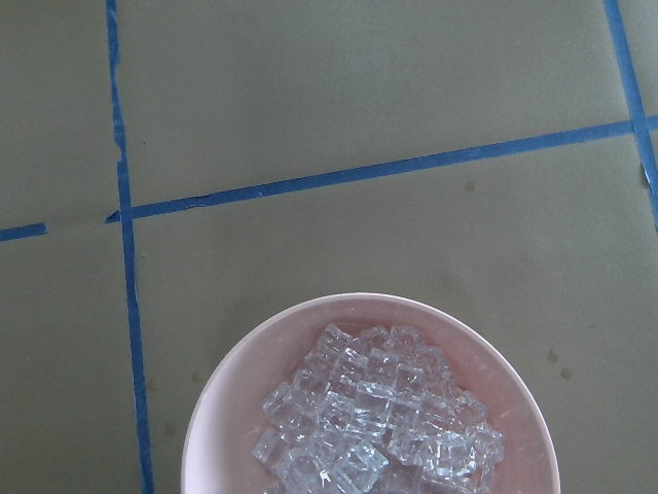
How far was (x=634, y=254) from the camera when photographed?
0.343m

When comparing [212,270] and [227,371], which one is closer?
[227,371]

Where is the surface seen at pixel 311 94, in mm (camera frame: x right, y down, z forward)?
(-16, -123, 386)

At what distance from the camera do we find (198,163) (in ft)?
1.282

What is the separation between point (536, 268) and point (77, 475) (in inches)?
15.30

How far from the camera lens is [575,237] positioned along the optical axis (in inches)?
13.76

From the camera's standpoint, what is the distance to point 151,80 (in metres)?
0.404

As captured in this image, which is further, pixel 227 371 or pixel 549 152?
pixel 549 152

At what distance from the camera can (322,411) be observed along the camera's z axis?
311 mm

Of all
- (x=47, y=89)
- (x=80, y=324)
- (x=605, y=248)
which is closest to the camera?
(x=605, y=248)

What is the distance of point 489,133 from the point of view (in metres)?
0.365

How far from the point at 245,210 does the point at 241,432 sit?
0.166 metres

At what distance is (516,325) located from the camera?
348 mm

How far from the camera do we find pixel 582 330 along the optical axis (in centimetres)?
34.2

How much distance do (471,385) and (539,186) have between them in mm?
157

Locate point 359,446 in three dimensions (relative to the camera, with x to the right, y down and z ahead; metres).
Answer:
(0.018, 0.127, 0.302)

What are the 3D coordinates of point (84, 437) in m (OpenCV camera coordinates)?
(-0.195, 0.153, 0.376)

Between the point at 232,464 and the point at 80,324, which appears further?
the point at 80,324

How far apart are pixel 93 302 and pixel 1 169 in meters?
0.147

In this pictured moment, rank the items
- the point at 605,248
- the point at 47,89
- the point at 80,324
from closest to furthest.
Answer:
the point at 605,248 → the point at 80,324 → the point at 47,89

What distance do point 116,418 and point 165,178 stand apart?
0.195 metres

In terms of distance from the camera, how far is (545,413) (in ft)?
1.111

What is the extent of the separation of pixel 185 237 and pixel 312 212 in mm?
105
